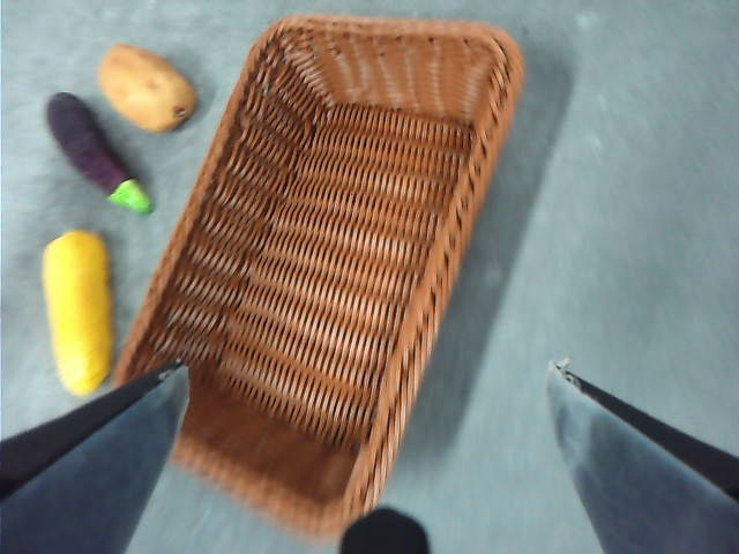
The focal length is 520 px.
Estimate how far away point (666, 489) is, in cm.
9.0
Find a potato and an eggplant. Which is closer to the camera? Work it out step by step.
Potato: at (142, 85), depth ≈ 41.7 cm
Eggplant: at (73, 126), depth ≈ 46.0 cm
Comparison: 41.7 < 46.0
Closer: potato
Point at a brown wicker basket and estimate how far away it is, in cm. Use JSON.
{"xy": [298, 294], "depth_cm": 35.9}
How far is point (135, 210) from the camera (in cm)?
45.0
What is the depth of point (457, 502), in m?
0.301
